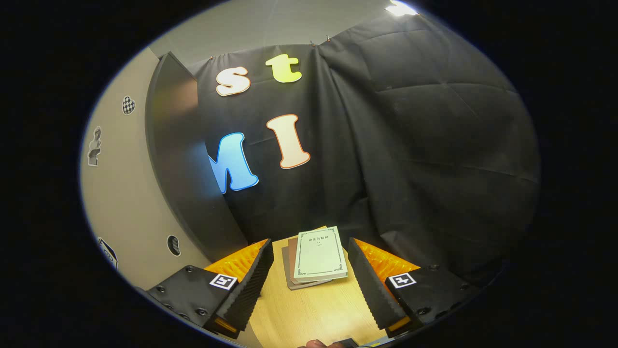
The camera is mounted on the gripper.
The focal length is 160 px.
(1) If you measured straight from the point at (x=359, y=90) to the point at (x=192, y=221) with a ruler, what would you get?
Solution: About 89 cm apart.
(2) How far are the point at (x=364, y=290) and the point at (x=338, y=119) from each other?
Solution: It's about 80 cm.
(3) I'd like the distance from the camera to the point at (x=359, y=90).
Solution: 65 cm from the camera.
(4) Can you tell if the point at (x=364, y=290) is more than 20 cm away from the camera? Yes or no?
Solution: no
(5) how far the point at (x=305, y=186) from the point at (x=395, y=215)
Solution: About 49 cm.
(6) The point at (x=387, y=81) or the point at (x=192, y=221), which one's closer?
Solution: The closer one is the point at (x=192, y=221).
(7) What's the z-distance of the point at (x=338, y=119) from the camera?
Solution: Around 74 cm.
